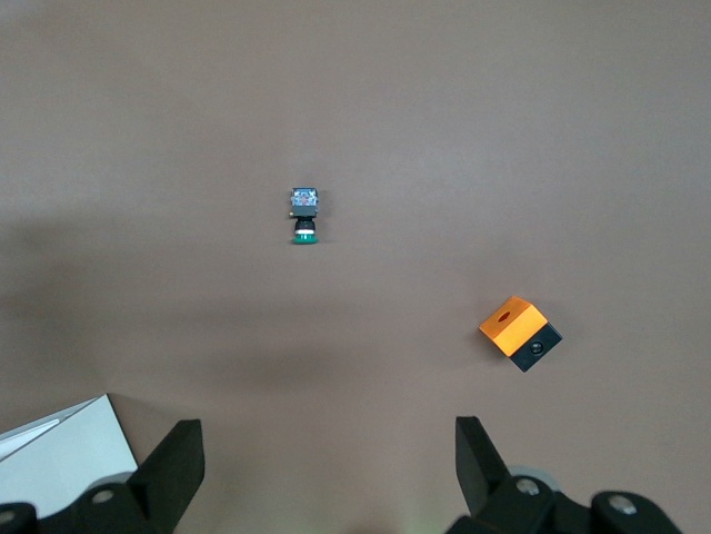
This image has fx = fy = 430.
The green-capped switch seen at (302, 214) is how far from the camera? 61.3 cm
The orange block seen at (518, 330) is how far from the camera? 57.6 cm
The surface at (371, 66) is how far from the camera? 61.3 cm
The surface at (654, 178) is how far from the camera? 62.2 cm
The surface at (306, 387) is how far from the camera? 66.6 cm
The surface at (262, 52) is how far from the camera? 61.3 cm
